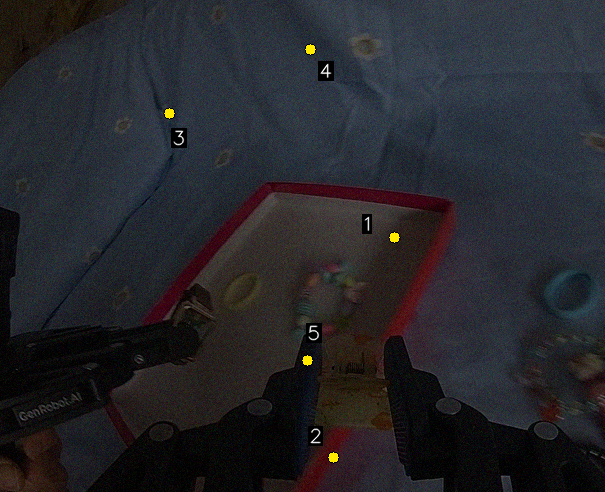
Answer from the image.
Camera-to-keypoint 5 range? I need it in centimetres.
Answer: Along the camera's viewing axis, keypoint 5 is 10.2 centimetres out.
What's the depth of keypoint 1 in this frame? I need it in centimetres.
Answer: The camera sees keypoint 1 at a depth of 26.0 centimetres.
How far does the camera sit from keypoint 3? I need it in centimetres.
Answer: The distance from the camera to keypoint 3 is 71.8 centimetres.
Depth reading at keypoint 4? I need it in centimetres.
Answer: The camera sees keypoint 4 at a depth of 43.8 centimetres.
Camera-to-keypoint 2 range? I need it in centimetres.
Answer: From where the picture was taken, keypoint 2 is about 15.4 centimetres away.
